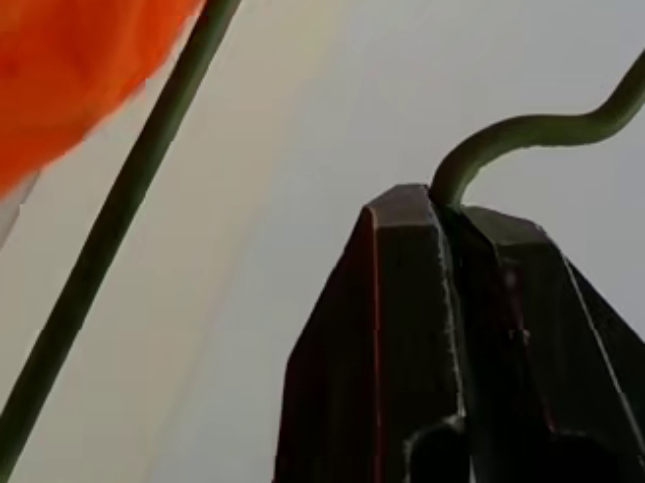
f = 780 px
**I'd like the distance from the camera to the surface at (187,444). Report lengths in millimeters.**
about 570 millimeters

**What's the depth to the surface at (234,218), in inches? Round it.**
about 23 inches

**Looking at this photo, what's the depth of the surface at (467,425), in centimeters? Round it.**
about 6 centimeters

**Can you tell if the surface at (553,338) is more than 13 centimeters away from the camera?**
no

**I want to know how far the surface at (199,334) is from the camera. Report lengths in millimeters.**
about 590 millimeters

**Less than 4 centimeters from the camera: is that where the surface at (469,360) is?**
no

